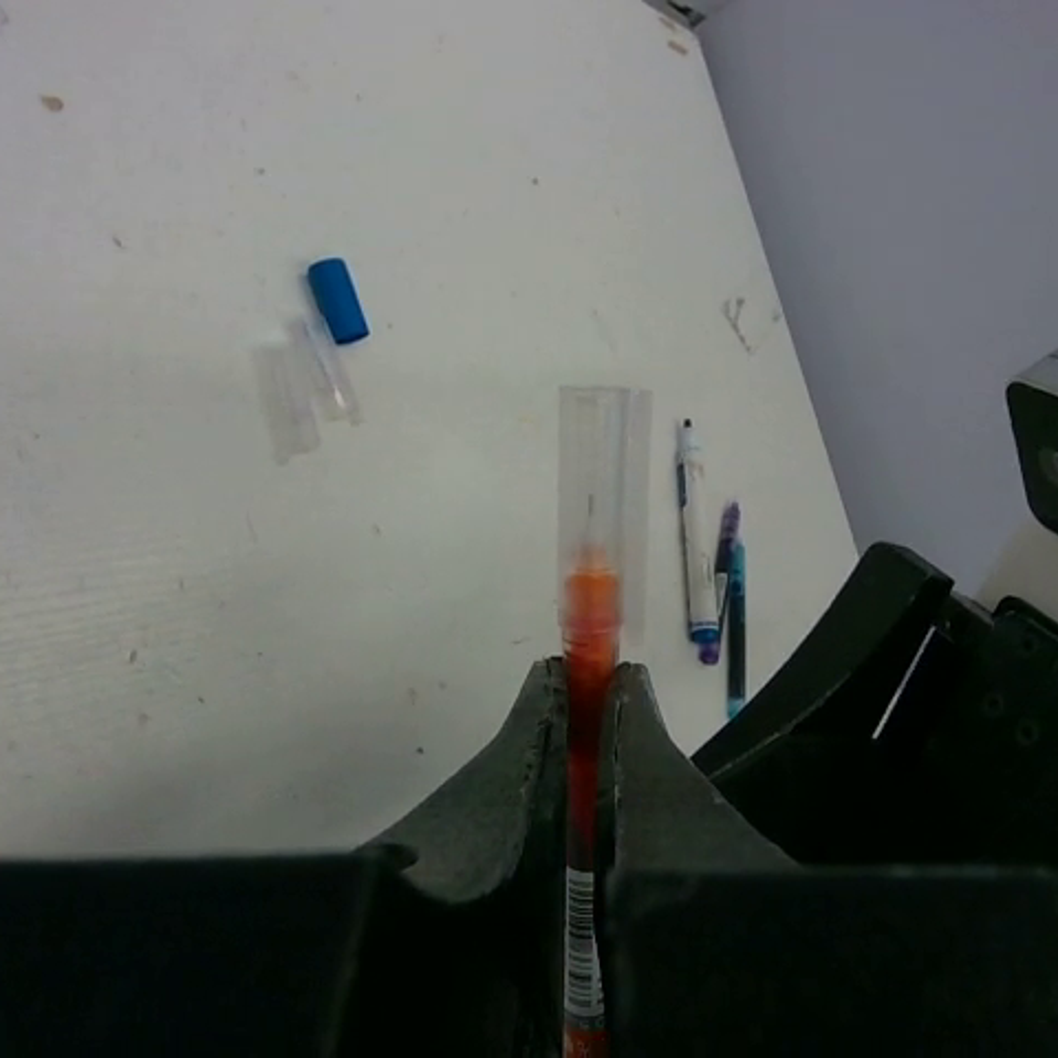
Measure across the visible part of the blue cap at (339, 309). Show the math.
Actual size ≈ 3.4 cm
Edges: (322, 258), (350, 342)
Size in pixels = √((350 - 322)² + (342 - 258)²) = 89 px
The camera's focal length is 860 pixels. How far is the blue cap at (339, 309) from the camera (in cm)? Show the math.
Depth = focal length · actual size / size in pixels = 860 · 3.4 / 89 = 32.9 cm
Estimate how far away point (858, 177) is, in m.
0.71
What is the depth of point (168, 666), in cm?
26.1
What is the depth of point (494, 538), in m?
0.38
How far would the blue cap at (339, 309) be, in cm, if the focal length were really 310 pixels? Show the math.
Depth = focal length · actual size / size in pixels = 310 · 3.4 / 89 = 11.8 cm
